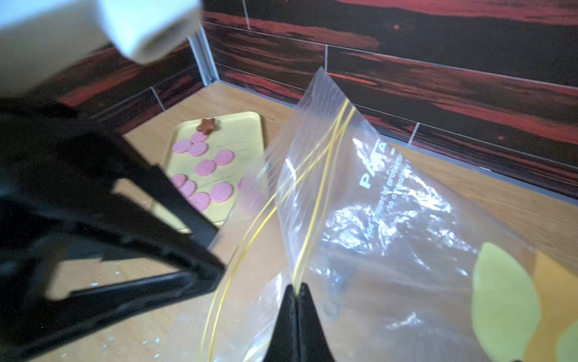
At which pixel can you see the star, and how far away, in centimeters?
(208,125), 50.9 centimeters

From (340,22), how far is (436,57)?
18.2 cm

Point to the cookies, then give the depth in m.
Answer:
[206, 167], 0.436 m

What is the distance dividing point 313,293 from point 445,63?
0.40 metres

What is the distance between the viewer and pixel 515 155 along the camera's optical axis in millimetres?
364

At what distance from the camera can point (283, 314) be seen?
0.07m

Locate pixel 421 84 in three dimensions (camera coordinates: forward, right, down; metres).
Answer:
(0.379, 0.241, -0.165)

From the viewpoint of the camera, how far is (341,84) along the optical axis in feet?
1.54

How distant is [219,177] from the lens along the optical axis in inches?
16.43

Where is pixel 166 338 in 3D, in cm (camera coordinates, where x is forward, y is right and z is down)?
(25.4, -15.9, 18.6)

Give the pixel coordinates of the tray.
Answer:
(250,119)

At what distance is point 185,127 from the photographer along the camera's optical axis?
0.53m

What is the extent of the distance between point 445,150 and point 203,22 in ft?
2.37

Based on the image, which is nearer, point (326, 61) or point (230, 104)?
point (326, 61)

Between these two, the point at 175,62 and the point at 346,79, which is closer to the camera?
the point at 346,79

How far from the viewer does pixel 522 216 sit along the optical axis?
330 mm

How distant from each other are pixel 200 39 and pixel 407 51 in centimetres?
60.5

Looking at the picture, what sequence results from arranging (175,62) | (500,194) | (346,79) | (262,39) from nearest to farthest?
1. (500,194)
2. (346,79)
3. (262,39)
4. (175,62)

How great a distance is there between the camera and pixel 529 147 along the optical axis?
0.34m

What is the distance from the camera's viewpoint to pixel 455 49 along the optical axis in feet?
1.06

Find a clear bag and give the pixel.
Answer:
[360, 219]
